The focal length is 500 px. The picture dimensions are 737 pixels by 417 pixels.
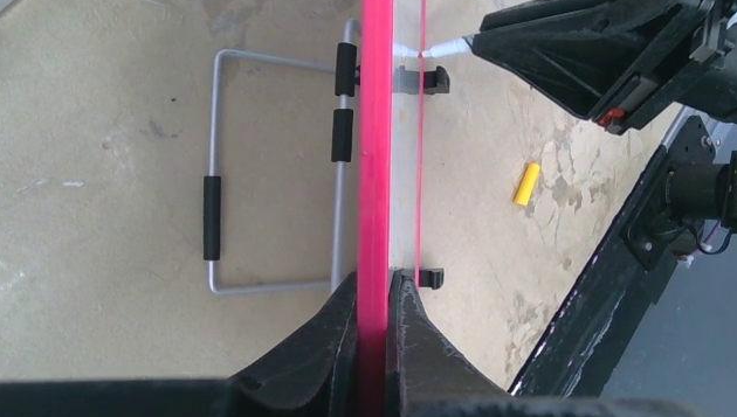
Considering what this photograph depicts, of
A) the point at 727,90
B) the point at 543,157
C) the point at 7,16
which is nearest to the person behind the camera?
the point at 727,90

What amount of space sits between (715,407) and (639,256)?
298 mm

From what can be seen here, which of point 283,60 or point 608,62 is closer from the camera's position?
point 608,62

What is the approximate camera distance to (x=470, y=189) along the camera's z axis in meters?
0.426

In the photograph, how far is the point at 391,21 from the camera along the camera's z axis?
10.0cm

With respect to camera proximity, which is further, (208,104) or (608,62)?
(208,104)

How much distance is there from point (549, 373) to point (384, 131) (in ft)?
1.509

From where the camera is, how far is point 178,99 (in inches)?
12.20

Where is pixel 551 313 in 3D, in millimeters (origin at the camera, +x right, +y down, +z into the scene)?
(182, 105, 488)

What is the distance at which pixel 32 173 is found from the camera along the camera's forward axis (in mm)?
278

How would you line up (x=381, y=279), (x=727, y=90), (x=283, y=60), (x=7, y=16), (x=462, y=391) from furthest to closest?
1. (x=283, y=60)
2. (x=7, y=16)
3. (x=727, y=90)
4. (x=381, y=279)
5. (x=462, y=391)

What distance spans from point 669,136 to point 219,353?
21.44 inches

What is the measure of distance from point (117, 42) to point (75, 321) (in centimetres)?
15.9

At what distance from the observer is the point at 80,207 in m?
0.290

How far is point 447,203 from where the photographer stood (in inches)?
16.33

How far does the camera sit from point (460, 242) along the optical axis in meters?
0.424

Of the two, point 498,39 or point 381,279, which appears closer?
point 381,279

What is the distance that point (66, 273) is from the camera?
0.289 m

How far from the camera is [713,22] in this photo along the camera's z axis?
7.70 inches

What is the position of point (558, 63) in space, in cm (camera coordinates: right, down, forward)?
(10.6, -8.0, 27.0)

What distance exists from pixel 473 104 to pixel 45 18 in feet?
0.981

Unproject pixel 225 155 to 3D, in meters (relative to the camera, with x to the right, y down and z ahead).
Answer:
(-0.090, -0.033, 0.325)

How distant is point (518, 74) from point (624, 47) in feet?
0.214
